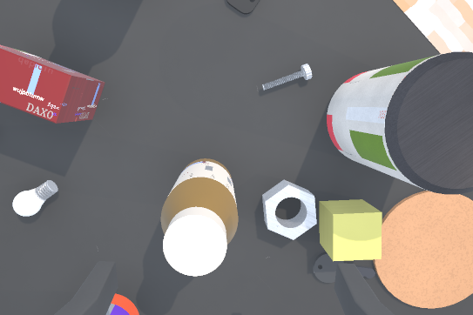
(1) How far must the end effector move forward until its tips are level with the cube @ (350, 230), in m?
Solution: 0.096 metres forward.
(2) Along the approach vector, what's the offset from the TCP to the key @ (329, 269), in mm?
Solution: Around 118 millimetres forward.
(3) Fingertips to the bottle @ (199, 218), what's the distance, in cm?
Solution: About 2.8 centimetres straight-line.
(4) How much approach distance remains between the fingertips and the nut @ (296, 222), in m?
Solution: 0.118 metres.
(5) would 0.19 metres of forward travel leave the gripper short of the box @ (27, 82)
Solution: No.
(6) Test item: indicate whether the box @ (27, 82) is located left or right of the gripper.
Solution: The box @ (27, 82)? left.
